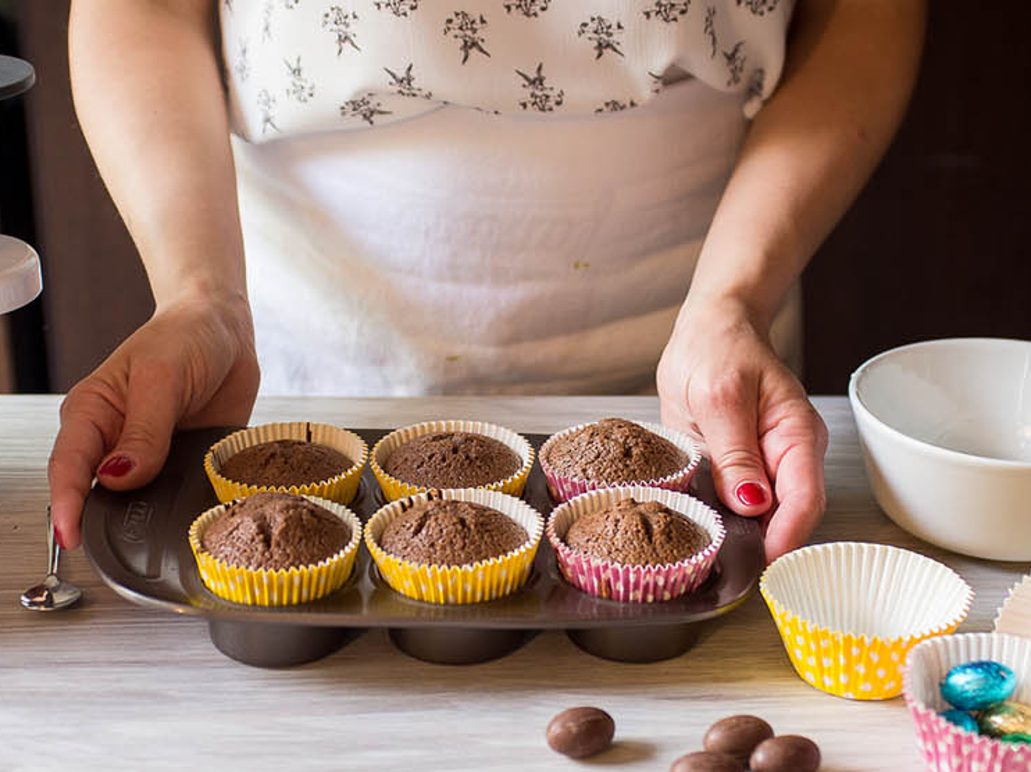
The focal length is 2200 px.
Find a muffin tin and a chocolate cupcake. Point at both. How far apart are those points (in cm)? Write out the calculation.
Muffin tin: pixel (366, 601), depth ≈ 87.0 cm
Chocolate cupcake: pixel (634, 542), depth ≈ 86.8 cm
Gap in the image plane ≈ 10.8 cm
Depth gap = 87.0 − 86.8 = 0.2 cm
Straight-line distance = √(gap in the image plane² + depth gap²) = √(10.8² + 0.2²) = 10.8 cm
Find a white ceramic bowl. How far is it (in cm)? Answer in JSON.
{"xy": [1009, 442], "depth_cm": 102.3}
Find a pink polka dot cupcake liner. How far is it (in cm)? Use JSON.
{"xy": [991, 754], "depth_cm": 77.5}
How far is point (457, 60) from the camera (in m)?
1.102
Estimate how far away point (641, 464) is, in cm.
94.5
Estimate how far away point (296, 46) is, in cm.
112.0
